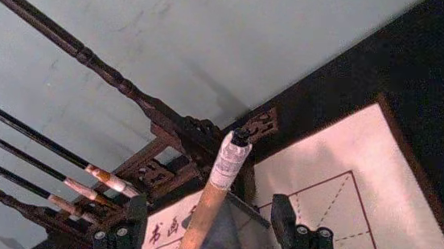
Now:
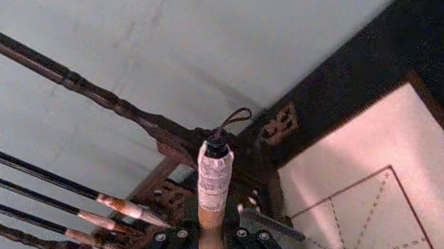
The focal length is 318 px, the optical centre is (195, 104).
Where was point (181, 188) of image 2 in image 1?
[164, 169]
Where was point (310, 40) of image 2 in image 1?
[300, 54]
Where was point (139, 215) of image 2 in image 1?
[122, 189]
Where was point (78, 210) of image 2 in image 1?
[65, 177]
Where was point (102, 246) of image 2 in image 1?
[81, 215]
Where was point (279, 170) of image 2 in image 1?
[255, 165]
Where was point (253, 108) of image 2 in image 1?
[238, 107]
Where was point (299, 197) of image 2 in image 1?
[270, 191]
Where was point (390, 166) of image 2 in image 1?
[350, 171]
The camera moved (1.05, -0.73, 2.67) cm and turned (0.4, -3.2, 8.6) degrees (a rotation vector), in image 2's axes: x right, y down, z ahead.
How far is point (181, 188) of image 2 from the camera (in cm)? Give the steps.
In image 1: (164, 169)
Lens distortion: small
Corrected for the turn = (164, 169) rotated by (-0.4, 3.2, -8.6) degrees = (192, 174)
Shift in y = 174 - 188 = -14 px
Pixels from centre = 174 - 104 = 70 px
Depth = (focal length × move down - pixels from centre × move ahead) / shift = (318 × (-0.73) - 70 × 2.67) / (-14) = (-232.14 - 186.9) / (-14) = -419.04 / (-14) = 29.9 cm
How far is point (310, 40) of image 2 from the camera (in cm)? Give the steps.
In image 1: (300, 54)
Lens distortion: small
Corrected for the turn = (300, 54) rotated by (-0.4, 3.2, -8.6) degrees = (311, 39)
Shift in x = 311 - 310 = 1 px, too small to triangulate
Depth ≈ 32.1 cm
